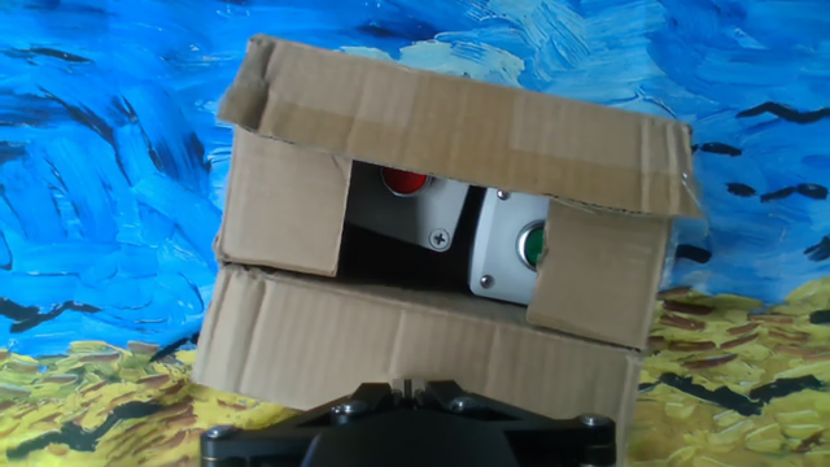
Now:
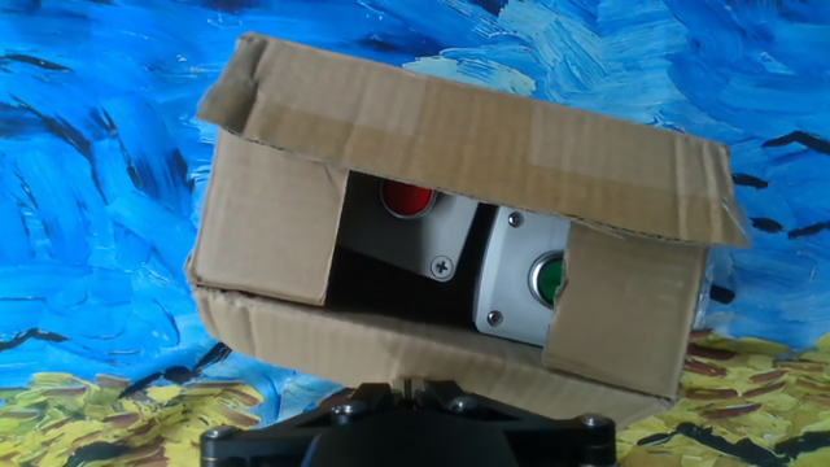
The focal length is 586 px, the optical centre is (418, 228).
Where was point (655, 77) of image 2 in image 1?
[636, 54]
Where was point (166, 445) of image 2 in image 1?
[194, 404]
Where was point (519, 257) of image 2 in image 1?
[507, 227]
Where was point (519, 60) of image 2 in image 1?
[509, 41]
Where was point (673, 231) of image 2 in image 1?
[636, 205]
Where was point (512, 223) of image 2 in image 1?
[501, 197]
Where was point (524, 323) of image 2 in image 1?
[513, 285]
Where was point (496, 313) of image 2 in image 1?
[488, 277]
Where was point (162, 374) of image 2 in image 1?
[189, 339]
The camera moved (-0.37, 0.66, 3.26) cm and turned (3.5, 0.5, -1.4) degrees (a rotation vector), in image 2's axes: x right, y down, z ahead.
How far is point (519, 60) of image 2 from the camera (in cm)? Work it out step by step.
Same point in image 1: (509, 41)
Lens distortion: small
Without the rotation = (509, 41) rotated by (-3.5, -0.5, 1.4) degrees = (506, 82)
Shift in y = 82 - 60 = 22 px
Pixels from centre = 82 - 228 = -146 px
Depth = (focal length * move down - pixels from centre * move ahead) / shift = (586 * 0.66 - (-146) * 3.26) / 22 = (386.76 - (-475.96)) / 22 = 862.72 / 22 = 39.2 cm
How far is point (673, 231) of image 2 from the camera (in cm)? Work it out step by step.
Same point in image 1: (636, 205)
Lens distortion: small
Without the rotation = (636, 205) rotated by (-3.5, -0.5, 1.4) degrees = (630, 246)
Shift in x = 630 - 673 = -43 px
Pixels from centre = 630 - 418 = 212 px
Depth = (focal length * move right - pixels from centre * move ahead) / shift = (586 * (-0.37) - 212 * 3.26) / (-43) = (-216.82 - 691.12) / (-43) = -907.94 / (-43) = 21.1 cm
